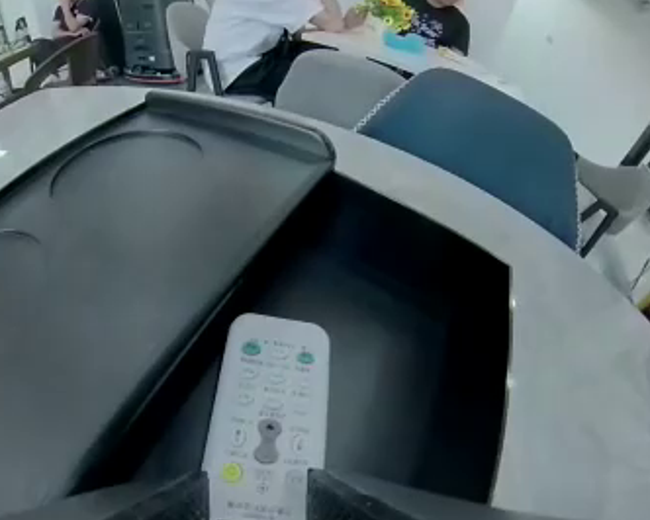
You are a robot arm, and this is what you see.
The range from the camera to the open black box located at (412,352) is 17 cm.
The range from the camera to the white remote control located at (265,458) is 10 cm.
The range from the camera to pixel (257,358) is 12 cm.
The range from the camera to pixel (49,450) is 5 cm.
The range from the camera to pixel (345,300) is 18 cm.
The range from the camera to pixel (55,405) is 6 cm.
